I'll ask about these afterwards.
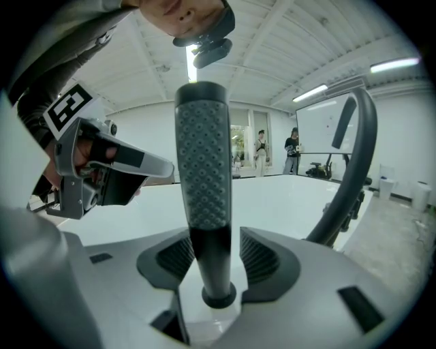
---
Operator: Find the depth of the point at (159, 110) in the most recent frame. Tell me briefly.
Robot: I'd say 2.57 m.
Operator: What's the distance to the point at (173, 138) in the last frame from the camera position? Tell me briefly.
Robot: It's about 2.85 m away.
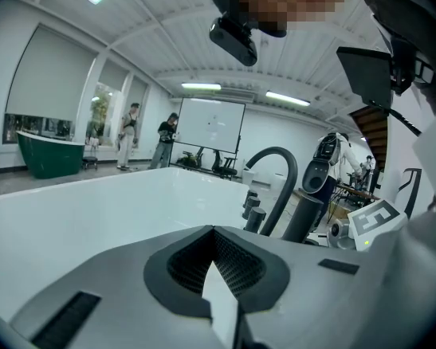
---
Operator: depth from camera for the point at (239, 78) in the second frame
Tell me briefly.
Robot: It's about 2.30 m away.
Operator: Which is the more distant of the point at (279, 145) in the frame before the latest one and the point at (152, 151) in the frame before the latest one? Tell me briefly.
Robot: The point at (279, 145) in the frame before the latest one.
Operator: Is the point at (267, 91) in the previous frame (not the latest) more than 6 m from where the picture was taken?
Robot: No
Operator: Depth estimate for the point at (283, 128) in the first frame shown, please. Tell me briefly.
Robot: About 3.49 m.
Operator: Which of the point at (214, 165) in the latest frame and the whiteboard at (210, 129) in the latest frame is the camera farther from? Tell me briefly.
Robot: The point at (214, 165) in the latest frame, by depth.
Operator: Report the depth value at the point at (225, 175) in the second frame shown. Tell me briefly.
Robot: I'd estimate 2.72 m.
